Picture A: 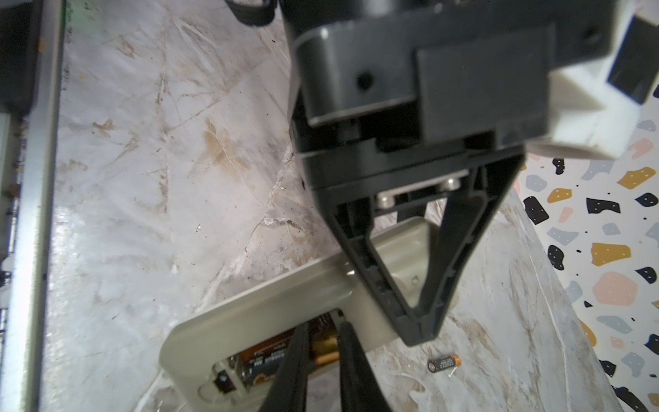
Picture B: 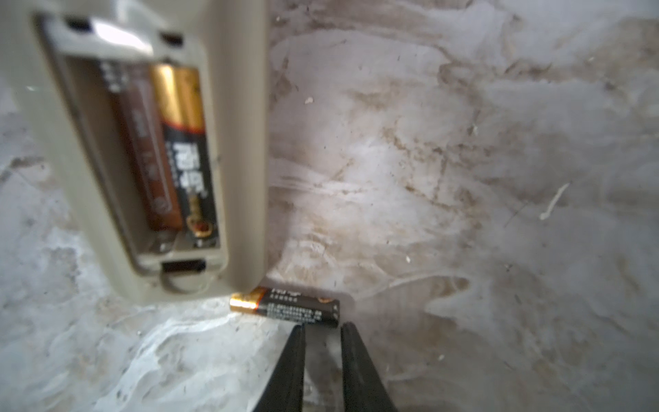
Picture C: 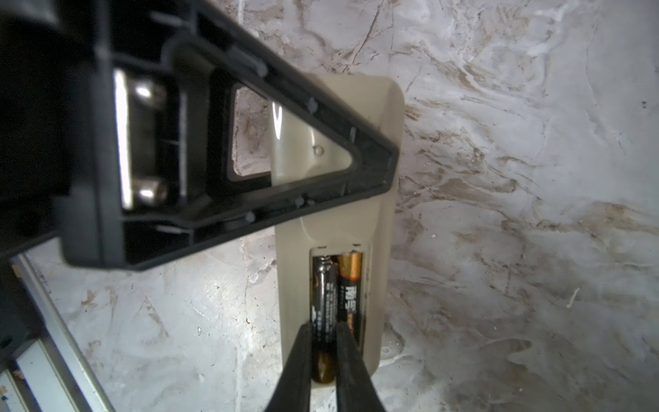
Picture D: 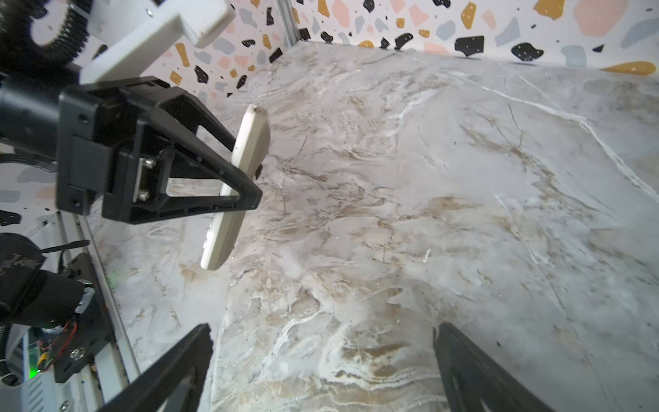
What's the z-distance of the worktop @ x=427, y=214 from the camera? ~0.30 m
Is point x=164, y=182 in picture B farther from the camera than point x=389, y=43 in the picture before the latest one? no
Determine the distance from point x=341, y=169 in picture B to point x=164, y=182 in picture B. ~0.06 m
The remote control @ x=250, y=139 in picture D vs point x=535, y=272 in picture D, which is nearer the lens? the remote control @ x=250, y=139 in picture D
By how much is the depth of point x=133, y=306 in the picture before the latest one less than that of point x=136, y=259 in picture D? 0.19 m
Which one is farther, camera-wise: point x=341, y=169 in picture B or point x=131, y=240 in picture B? point x=341, y=169 in picture B
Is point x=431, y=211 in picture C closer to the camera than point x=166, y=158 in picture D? no
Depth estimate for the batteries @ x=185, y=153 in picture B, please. ~0.05 m
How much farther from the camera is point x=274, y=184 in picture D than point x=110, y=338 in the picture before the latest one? 0.21 m
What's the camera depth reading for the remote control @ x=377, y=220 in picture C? ~0.09 m
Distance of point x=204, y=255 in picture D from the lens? ~0.19 m
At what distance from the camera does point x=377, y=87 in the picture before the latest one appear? ~0.08 m
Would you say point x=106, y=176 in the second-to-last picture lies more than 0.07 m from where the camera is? no
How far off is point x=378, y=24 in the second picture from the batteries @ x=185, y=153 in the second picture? ~0.10 m
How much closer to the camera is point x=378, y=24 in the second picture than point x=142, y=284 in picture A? 0.05 m
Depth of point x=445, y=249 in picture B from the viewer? ~0.10 m
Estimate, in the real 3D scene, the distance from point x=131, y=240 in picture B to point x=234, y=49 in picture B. ~0.05 m
